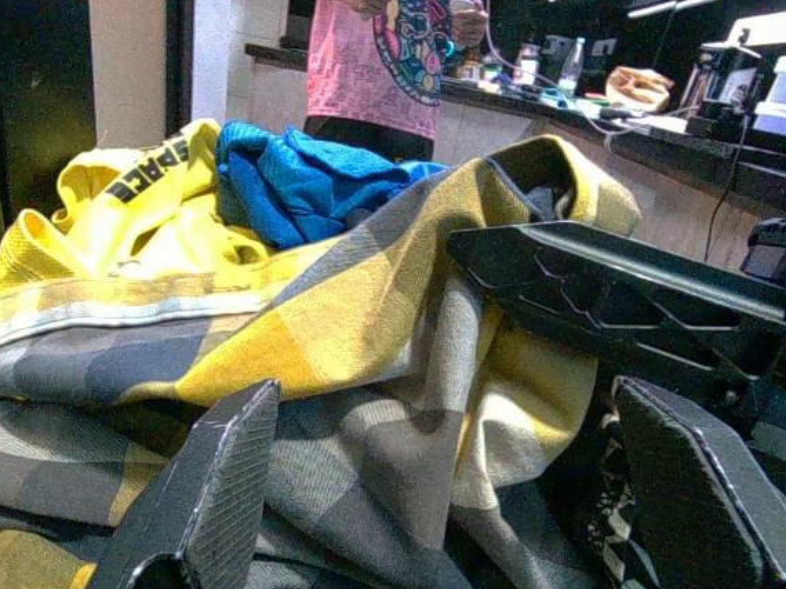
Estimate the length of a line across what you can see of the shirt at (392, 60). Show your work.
Actual span ≈ 27.9 cm
Endpoints: (310, 49), (441, 68)
Apparent span = √((441 − 310)² + (68 − 49)²) = 132 px
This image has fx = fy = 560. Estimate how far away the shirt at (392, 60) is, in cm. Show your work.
Depth = focal length × actual span / apparent span = 560 × 27.9 / 132 = 118.4 cm
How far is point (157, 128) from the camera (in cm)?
93.8
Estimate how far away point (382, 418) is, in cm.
15.0
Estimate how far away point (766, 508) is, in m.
0.068
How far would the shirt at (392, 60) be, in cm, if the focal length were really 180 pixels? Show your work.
Depth = focal length × actual span / apparent span = 180 × 27.9 / 132 = 38.0 cm
